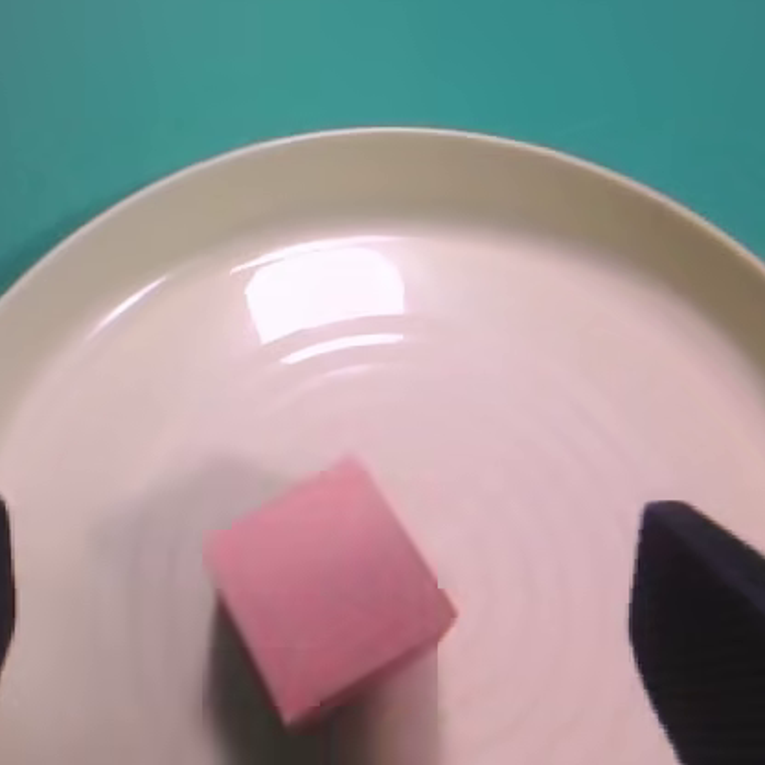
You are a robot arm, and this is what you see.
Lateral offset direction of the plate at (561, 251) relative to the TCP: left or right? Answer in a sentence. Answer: To center on the plate, the arm must translate right.
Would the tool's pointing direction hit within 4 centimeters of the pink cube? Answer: Yep
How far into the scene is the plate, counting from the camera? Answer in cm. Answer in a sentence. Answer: The camera is separated from the plate by 20.5 centimeters.
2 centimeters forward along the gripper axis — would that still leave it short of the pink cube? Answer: Nope
